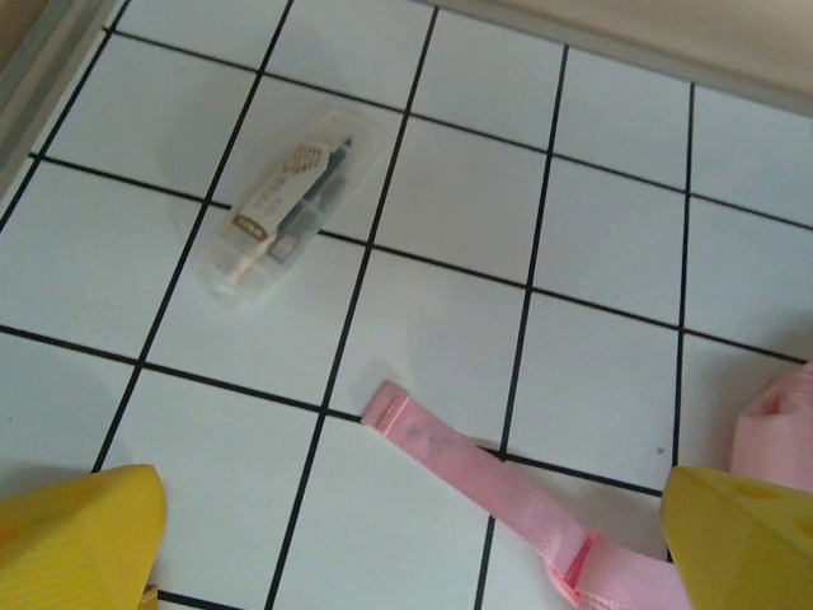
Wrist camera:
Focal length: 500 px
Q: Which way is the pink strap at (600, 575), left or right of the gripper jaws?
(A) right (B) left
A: (A)
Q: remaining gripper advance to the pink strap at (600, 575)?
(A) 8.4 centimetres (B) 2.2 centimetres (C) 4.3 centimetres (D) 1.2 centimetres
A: (A)
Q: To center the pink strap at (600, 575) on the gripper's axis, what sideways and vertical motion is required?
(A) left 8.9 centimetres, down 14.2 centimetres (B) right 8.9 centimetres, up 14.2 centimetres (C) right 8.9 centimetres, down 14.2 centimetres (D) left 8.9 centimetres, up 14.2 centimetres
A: (C)
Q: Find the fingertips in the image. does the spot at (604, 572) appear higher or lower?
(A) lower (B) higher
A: (A)
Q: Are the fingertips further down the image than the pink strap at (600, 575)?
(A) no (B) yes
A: (A)
